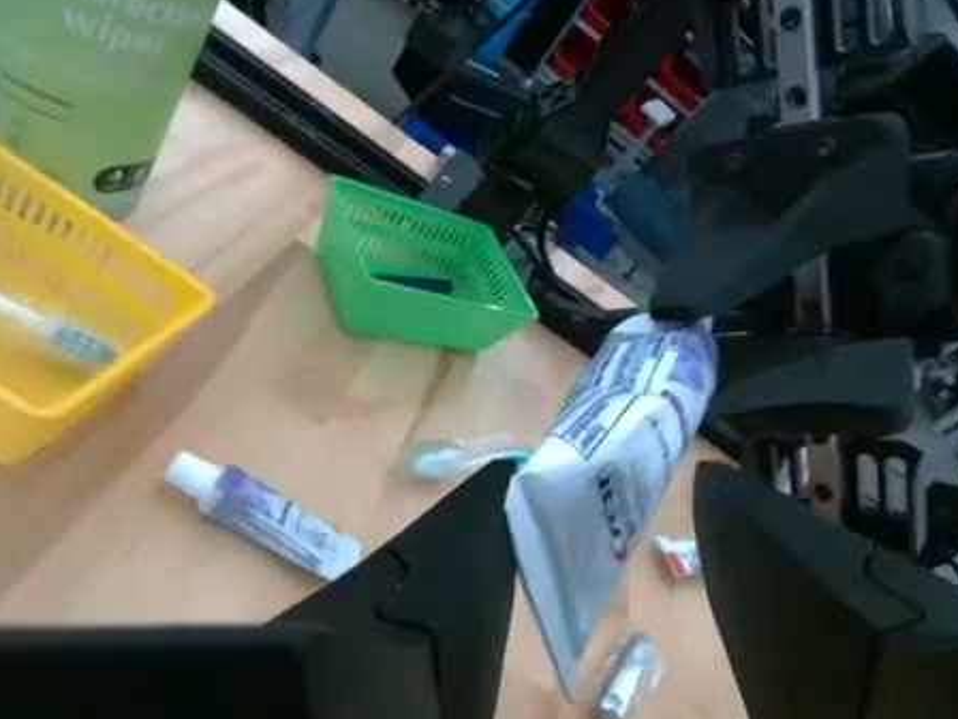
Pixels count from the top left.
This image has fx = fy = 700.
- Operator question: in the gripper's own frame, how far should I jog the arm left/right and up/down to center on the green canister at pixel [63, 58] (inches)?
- Aligning the claw with the green canister at pixel [63, 58] in the end effector's frame takes 9.5 in left and 3.4 in up.
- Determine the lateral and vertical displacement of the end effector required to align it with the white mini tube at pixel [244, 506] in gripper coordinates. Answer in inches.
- The gripper should go 5.9 in left and 4.3 in down.
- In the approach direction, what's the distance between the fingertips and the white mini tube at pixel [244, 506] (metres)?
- About 0.183 m, forward only.
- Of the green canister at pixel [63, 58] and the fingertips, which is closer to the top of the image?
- The green canister at pixel [63, 58] is closer to the top edge than the fingertips.
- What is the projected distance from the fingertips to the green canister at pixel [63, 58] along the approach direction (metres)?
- About 0.262 m along the axis.
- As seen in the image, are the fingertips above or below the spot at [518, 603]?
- The fingertips appear above the spot at [518, 603] in the image.
